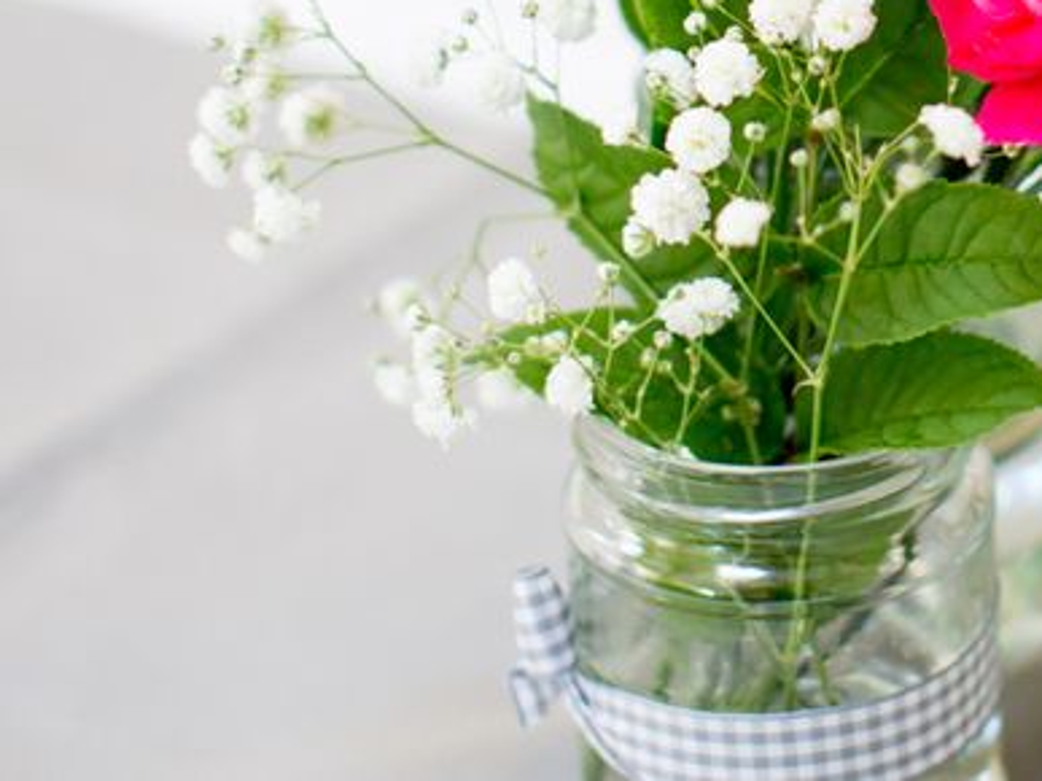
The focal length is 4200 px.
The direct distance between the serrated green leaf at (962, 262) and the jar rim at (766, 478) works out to 4.5cm.
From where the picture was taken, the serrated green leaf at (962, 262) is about 63.1cm away.
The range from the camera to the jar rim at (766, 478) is 63.5cm.
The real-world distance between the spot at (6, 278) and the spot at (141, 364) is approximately 4.7cm.
